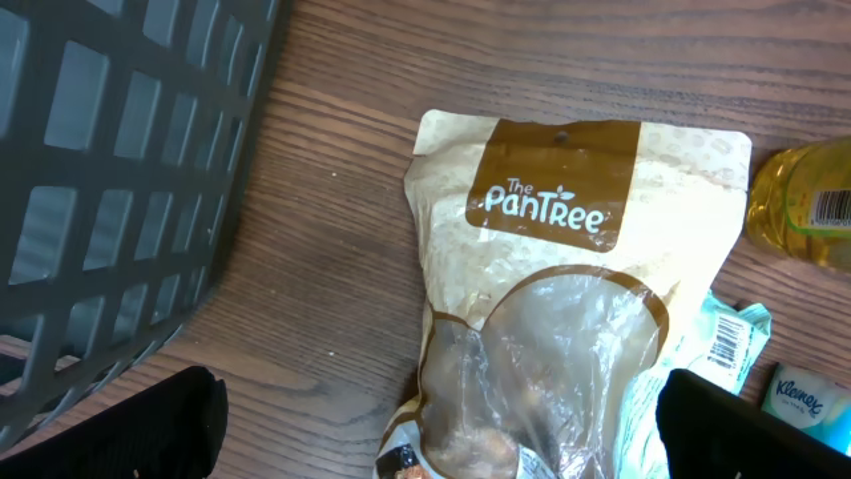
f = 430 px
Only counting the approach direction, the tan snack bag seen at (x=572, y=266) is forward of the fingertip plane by 10 centimetres.
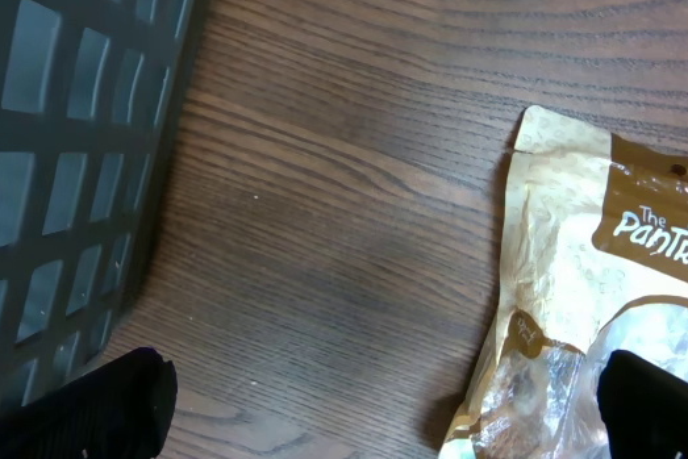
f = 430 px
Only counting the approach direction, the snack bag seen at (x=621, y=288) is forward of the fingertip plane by 9 centimetres.
